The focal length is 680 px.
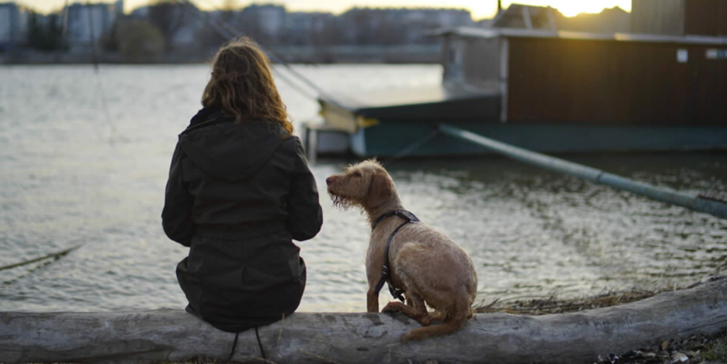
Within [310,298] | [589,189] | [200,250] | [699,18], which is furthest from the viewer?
[699,18]

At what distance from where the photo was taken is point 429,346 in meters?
3.67

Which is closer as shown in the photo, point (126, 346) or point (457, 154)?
point (126, 346)

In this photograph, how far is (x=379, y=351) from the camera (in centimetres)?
367

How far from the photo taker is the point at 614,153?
1526cm

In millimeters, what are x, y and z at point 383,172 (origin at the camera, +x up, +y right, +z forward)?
(59, 120, 4195)

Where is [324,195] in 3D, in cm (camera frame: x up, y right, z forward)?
(-22, -65, 1134)

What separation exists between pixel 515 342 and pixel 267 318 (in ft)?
4.48

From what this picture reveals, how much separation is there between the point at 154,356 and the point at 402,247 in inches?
57.5

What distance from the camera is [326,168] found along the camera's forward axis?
13953mm

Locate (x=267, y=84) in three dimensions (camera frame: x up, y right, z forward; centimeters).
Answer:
(50, -49, 352)

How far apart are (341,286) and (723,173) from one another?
9495 mm

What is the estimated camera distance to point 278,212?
11.3 feet

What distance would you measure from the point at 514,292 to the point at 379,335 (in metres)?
2.85

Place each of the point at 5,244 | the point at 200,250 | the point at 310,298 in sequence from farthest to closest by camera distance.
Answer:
1. the point at 5,244
2. the point at 310,298
3. the point at 200,250

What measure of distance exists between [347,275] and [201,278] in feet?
11.9

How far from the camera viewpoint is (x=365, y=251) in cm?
434

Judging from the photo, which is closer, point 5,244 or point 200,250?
point 200,250

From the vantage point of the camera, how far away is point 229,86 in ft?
11.3

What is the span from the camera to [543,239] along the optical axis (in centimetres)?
830

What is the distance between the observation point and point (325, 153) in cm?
1505

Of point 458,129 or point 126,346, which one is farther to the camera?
point 458,129

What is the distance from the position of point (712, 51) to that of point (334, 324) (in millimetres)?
13750
